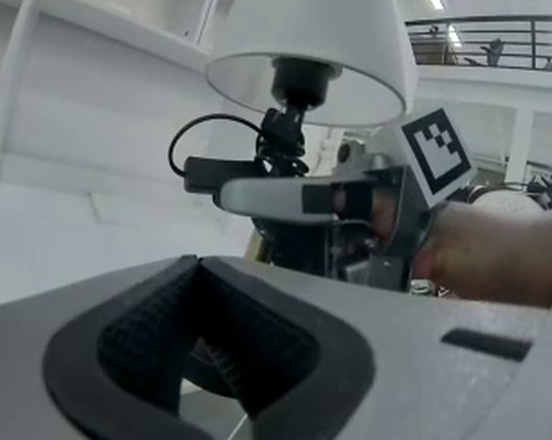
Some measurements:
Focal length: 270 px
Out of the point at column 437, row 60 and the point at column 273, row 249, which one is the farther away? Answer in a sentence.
I think the point at column 437, row 60.
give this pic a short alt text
gripper view of a lamp and a hand-held device
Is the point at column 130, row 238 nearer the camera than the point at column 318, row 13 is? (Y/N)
N
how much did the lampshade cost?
can't tell from the photo
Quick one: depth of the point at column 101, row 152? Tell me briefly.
Estimated at 0.712 meters.
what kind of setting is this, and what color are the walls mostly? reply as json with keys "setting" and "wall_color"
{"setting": "indoors", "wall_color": "white"}
